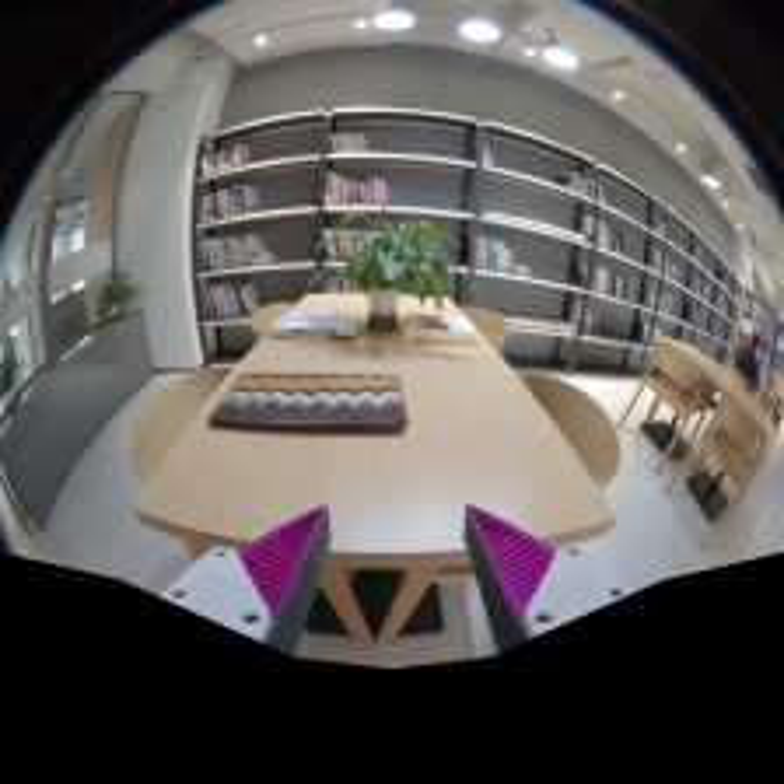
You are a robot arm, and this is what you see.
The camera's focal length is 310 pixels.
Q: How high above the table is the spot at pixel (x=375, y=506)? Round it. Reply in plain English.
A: The spot at pixel (x=375, y=506) is 0 centimeters above the table.
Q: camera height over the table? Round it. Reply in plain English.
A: The lens's height over the table is 30 centimeters.
